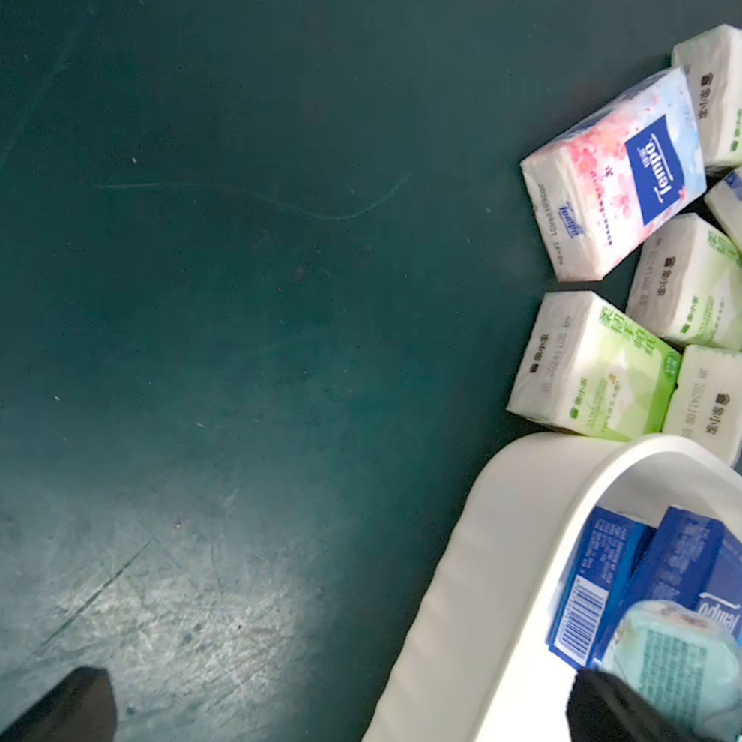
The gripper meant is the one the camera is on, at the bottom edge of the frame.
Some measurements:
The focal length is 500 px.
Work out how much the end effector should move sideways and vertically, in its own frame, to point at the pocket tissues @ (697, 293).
0.160 m right, 0.033 m up
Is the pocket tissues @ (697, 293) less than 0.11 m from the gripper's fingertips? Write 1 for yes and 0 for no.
0
